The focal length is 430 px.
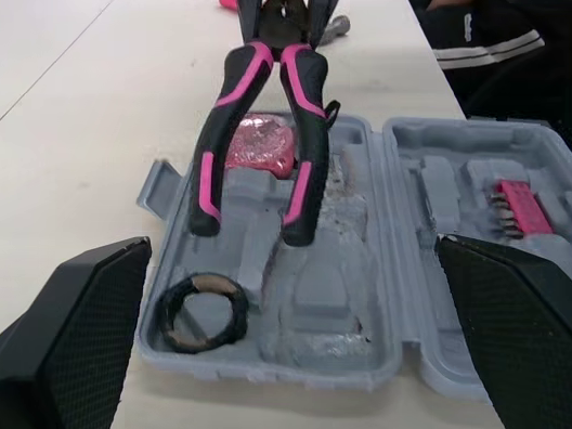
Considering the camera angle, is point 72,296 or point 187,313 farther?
point 187,313

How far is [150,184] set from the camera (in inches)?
10.02

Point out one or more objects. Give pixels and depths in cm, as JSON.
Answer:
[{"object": "pink tape measure", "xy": [260, 140], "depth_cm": 29.0}, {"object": "black tape roll", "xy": [200, 317], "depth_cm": 20.9}]

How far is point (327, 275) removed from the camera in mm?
230

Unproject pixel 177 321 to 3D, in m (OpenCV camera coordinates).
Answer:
(-0.055, 0.053, 0.208)

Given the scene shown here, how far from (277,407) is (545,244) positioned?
0.538 ft

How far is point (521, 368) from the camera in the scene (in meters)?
0.074

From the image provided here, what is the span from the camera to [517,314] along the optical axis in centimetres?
7.4

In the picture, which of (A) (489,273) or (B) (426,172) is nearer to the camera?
(A) (489,273)

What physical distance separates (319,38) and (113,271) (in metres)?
0.179

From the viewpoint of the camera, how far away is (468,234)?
25.3cm

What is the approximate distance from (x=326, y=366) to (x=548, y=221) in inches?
6.29

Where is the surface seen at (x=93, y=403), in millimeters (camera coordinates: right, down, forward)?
(-32, 31, 68)

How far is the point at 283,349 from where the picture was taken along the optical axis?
20.6 cm

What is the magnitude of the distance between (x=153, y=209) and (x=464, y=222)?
18.7 cm

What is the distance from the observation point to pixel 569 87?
2.958 feet

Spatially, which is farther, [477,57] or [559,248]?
[477,57]

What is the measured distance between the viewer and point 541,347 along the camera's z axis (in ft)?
0.224
